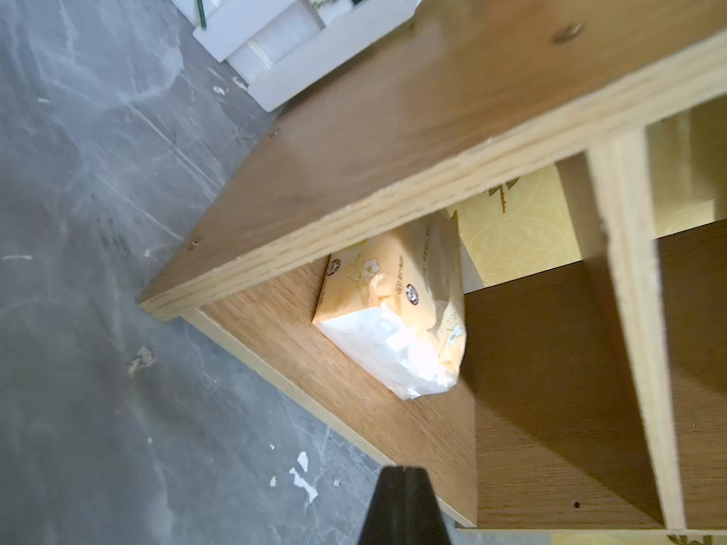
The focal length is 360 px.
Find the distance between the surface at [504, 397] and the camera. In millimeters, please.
359
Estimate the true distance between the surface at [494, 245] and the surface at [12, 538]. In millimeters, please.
634
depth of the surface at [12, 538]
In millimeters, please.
108
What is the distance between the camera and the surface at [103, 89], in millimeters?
166
